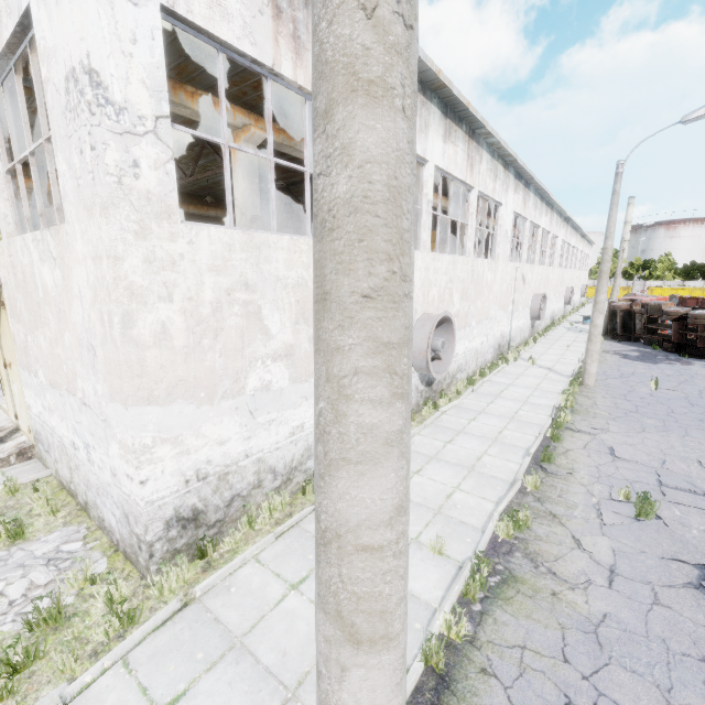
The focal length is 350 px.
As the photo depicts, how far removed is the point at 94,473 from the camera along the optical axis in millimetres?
6234

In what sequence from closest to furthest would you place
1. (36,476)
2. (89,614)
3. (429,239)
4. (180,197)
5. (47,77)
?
(47,77), (89,614), (36,476), (429,239), (180,197)

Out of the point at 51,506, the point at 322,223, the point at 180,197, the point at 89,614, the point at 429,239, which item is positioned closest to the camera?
the point at 322,223

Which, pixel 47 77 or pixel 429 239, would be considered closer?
pixel 47 77

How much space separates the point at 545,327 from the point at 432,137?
80.3 ft

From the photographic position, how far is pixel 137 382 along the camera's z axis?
4.81 metres

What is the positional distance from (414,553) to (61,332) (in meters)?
7.09

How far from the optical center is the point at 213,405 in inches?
228

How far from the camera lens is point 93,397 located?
18.2 ft

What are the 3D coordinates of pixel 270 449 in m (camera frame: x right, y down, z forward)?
(-1.61, 1.92, 6.93)

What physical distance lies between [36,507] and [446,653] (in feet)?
26.9

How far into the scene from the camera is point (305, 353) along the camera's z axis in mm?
7371

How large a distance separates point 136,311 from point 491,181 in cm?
1537

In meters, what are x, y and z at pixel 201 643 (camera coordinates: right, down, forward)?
(-1.96, 3.77, 4.57)

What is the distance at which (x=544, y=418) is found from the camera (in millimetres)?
11836

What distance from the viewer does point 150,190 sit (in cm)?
463

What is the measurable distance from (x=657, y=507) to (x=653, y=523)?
605 mm

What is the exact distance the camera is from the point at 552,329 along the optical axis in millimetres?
30297

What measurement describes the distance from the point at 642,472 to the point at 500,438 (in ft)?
10.7

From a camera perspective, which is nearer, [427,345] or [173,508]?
[173,508]

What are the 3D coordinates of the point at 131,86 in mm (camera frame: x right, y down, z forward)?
(-2704, -3258, 4316)

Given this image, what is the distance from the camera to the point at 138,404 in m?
4.86

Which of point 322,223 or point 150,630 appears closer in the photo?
point 322,223
